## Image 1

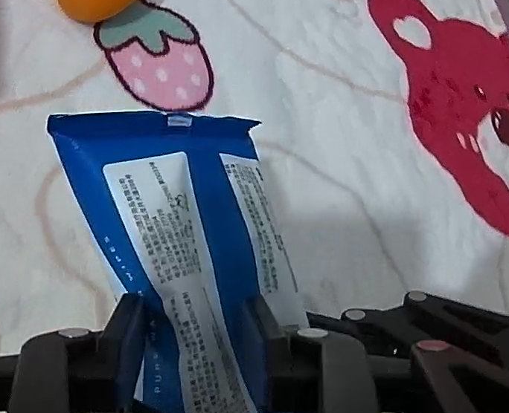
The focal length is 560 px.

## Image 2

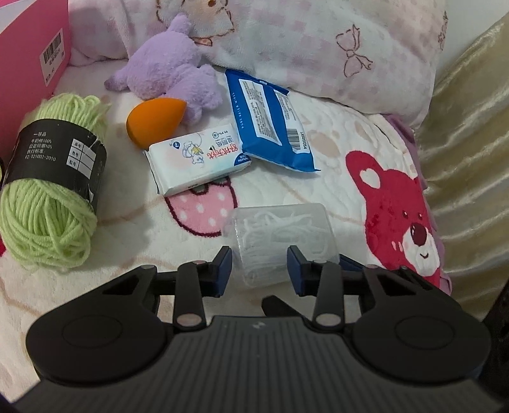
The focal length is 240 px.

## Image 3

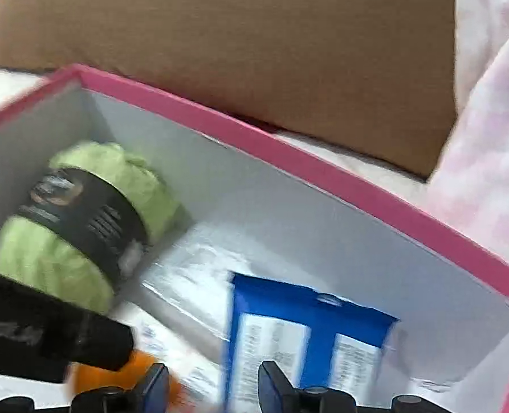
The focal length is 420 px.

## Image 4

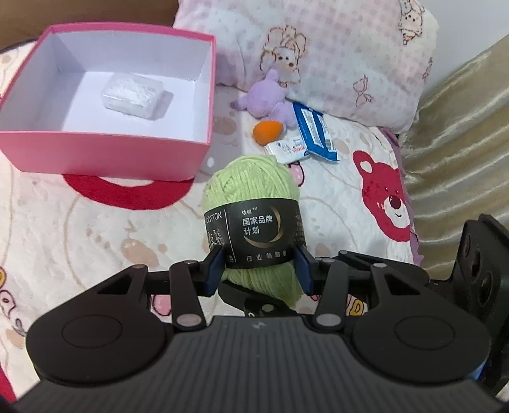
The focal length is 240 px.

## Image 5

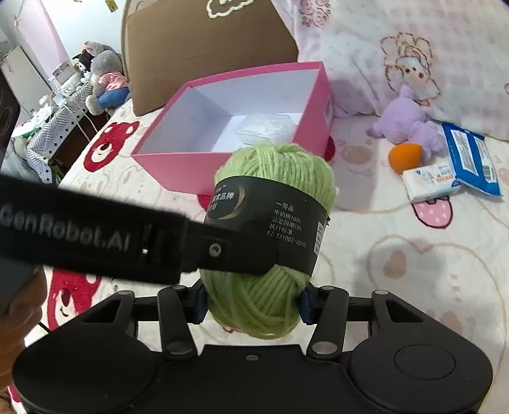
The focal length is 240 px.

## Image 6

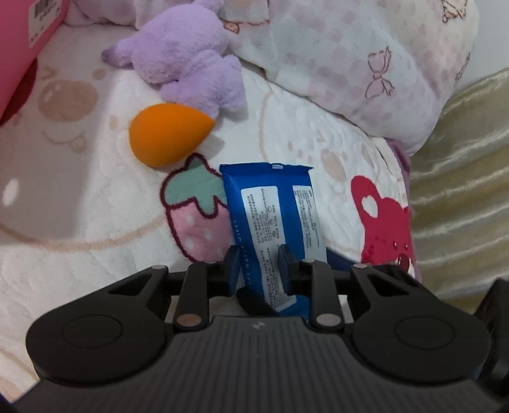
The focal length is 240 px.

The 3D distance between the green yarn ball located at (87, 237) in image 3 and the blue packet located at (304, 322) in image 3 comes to 116mm.
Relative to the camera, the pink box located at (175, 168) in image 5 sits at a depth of 359mm.
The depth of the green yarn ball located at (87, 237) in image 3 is 206mm.
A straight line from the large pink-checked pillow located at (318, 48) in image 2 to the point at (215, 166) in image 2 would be 177mm long.
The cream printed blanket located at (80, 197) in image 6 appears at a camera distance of 112mm.
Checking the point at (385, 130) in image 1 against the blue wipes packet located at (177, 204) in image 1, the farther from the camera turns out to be the point at (385, 130) in image 1.
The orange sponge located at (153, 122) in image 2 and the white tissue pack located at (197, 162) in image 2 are 50mm apart.
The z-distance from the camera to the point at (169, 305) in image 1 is 151mm.
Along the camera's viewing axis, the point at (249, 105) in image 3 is 353mm out.
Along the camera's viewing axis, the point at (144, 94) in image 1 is 289mm out.
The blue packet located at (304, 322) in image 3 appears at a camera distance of 186mm.
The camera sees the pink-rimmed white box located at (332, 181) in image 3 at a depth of 181mm.
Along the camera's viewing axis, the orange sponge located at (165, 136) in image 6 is 126mm out.
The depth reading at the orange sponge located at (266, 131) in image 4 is 387mm.
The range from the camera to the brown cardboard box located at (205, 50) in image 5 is 503mm.
